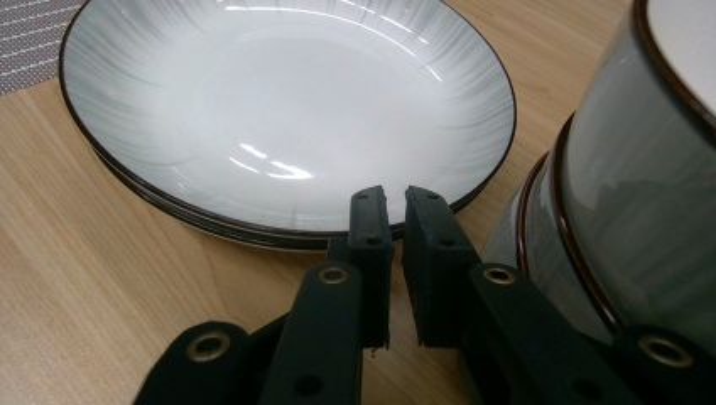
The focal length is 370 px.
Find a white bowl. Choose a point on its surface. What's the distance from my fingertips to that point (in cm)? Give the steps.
Where the fingertips would meet: pixel (386, 223), depth ≈ 11.2 cm
White bowl: pixel (259, 105), depth ≈ 17.5 cm
Forward = object depth − fingertip depth = 17.5 − 11.2 = 6.3 cm
Right of the fingertips ≈ -5.6 cm
Down from the fingertips ≈ -5.2 cm
Straight-line distance = √(forward² + right² + down²) = √(6.3² + (-5.6)² + (-5.2)²) = 9.9 cm
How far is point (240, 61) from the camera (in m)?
0.18
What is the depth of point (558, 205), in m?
0.07
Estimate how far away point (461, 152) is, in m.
0.16
